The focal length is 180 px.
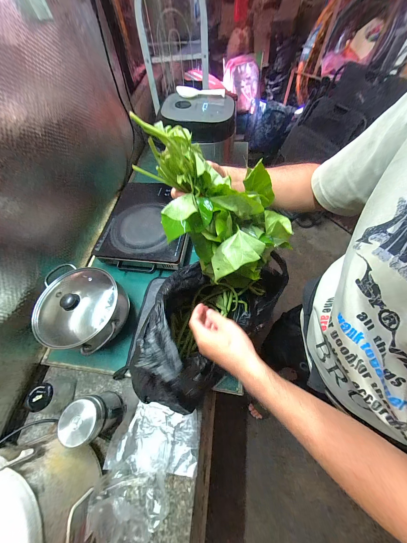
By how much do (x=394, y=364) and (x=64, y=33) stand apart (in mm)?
1107

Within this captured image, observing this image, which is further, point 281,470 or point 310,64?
point 310,64

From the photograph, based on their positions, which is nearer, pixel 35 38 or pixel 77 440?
pixel 77 440

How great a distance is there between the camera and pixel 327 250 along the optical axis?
1668 millimetres

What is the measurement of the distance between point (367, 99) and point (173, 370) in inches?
75.95

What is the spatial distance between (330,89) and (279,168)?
5.479 ft

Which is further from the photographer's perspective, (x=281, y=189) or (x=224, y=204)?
(x=281, y=189)

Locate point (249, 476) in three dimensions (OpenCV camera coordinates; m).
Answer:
(0.249, 1.103, 0.994)

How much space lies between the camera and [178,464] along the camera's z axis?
442mm

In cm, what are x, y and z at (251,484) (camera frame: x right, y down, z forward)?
(25.5, 113.2, 98.2)

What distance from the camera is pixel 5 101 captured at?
433mm

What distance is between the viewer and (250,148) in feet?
5.933

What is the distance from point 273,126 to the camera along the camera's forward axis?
1718mm

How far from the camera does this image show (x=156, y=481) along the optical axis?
42.7cm

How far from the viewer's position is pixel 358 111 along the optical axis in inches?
49.00

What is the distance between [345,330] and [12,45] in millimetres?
928

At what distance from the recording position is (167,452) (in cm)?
45.2

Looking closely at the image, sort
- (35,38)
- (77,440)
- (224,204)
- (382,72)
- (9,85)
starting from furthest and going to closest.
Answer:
(382,72)
(35,38)
(9,85)
(77,440)
(224,204)

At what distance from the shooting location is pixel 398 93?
114.2 cm

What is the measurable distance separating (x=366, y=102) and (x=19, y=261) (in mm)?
2029

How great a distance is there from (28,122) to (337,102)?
1.896 metres

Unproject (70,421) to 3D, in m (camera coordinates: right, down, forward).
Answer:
(-0.276, 0.311, 0.384)

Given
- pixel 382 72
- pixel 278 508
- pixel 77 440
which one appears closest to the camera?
pixel 77 440
